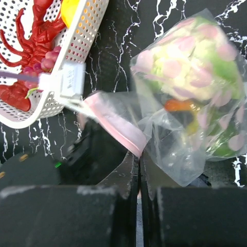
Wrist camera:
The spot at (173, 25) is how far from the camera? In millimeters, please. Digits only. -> 338
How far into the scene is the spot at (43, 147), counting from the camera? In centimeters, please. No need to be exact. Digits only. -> 48
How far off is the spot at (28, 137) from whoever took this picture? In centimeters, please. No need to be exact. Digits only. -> 50
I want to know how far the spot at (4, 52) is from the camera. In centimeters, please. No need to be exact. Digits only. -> 49
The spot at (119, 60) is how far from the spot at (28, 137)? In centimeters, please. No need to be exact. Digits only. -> 29
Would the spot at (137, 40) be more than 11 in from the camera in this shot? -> Yes.
